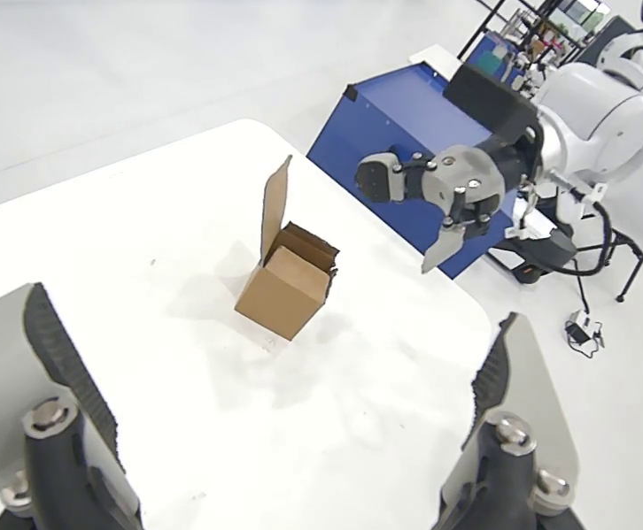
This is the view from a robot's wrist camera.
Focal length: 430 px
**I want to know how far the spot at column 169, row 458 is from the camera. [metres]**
about 0.350 metres

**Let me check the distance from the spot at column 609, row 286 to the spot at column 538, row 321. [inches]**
about 59.2 inches

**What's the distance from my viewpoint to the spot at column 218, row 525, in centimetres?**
about 33.5 centimetres

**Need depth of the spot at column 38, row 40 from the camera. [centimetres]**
about 181.9 centimetres

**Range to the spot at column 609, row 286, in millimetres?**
about 3595 millimetres

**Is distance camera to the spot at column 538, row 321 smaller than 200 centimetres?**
no

